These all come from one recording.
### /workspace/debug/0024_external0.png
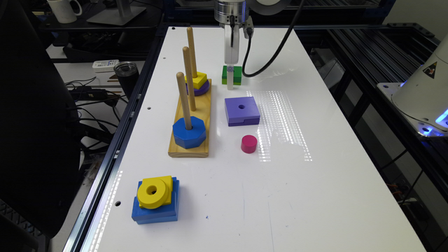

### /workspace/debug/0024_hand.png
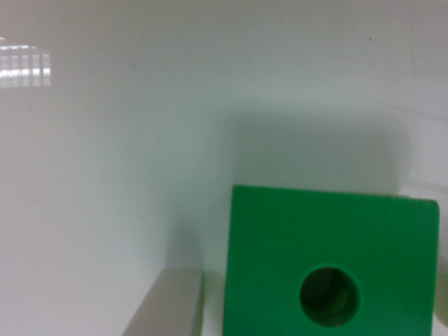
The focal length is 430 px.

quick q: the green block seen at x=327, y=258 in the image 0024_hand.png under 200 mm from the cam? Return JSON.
{"result": true}
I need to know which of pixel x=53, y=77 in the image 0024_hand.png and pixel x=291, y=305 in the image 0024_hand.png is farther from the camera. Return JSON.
{"result": "pixel x=53, y=77 in the image 0024_hand.png"}
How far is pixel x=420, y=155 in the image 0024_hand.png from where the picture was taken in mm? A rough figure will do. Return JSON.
{"result_mm": 152}
